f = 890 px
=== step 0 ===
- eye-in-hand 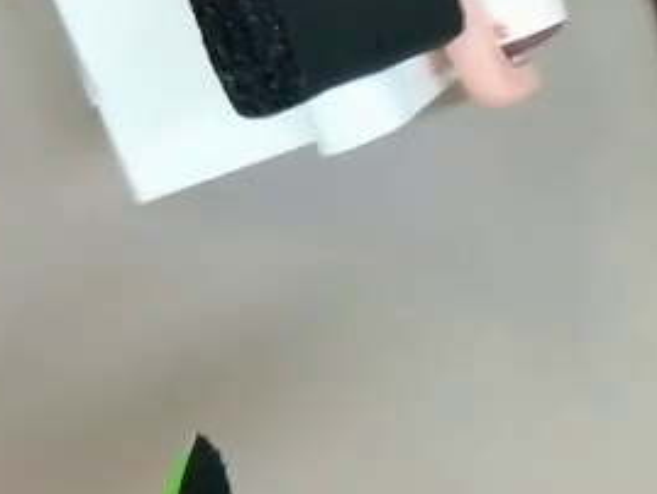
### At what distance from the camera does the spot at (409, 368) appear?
~13 inches

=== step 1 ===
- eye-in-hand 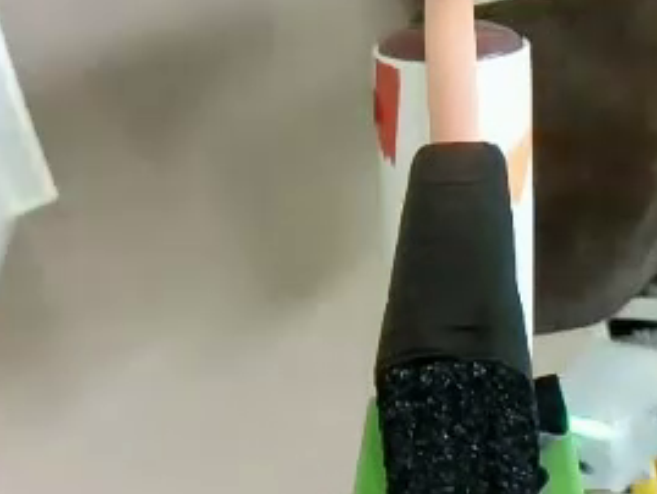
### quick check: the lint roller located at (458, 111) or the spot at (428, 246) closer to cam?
the spot at (428, 246)

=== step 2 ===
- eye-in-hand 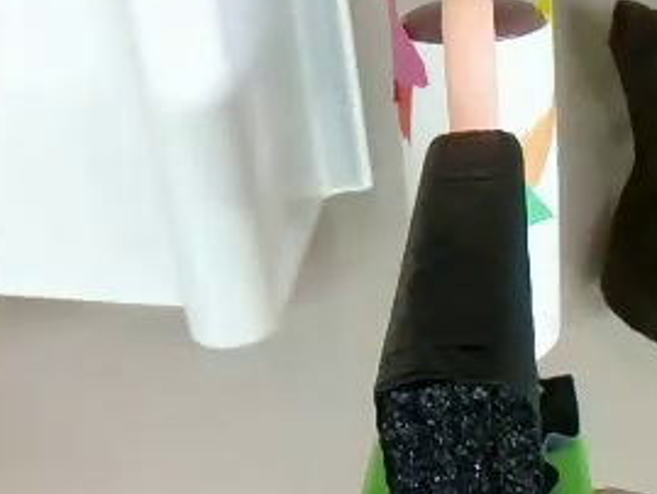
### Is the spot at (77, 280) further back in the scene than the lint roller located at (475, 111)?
yes

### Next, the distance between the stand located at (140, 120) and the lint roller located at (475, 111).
~4 inches

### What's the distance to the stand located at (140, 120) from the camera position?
~9 inches

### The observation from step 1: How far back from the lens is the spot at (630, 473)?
~37 inches

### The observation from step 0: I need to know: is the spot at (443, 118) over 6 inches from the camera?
yes

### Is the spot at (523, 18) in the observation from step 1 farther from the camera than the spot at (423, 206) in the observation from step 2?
yes

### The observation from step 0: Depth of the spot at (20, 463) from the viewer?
~12 inches

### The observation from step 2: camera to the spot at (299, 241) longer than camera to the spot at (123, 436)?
no

